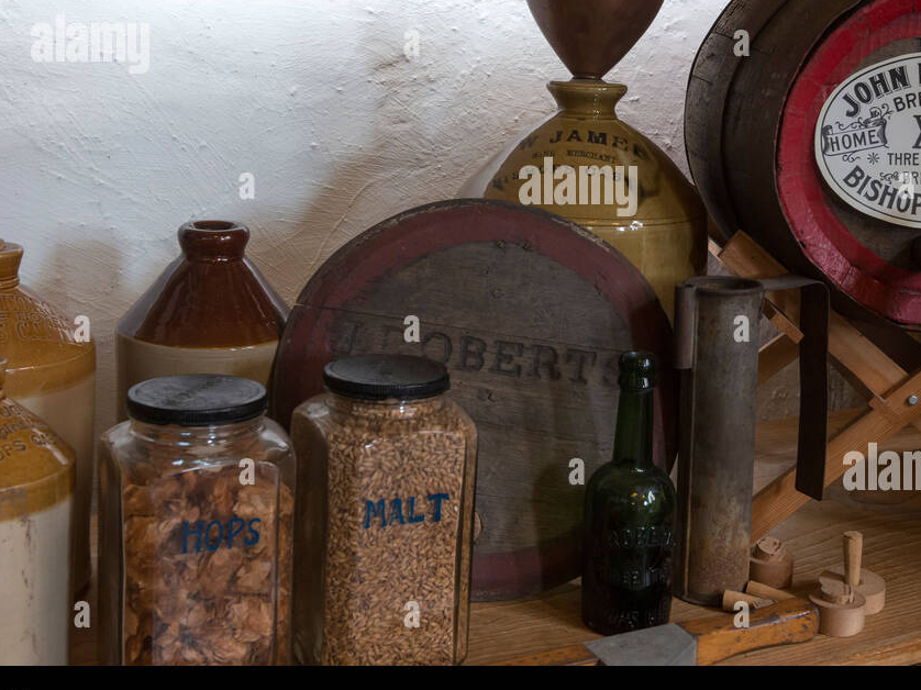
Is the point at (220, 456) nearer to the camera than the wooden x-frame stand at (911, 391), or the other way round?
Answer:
point at (220, 456)
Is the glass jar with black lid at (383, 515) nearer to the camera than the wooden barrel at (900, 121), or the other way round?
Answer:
glass jar with black lid
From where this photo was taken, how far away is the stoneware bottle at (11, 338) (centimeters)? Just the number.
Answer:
166.8
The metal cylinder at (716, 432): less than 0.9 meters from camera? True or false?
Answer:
False
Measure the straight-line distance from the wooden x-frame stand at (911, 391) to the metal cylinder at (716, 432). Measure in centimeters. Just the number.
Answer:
22.9
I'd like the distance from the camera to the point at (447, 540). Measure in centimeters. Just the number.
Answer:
157.4
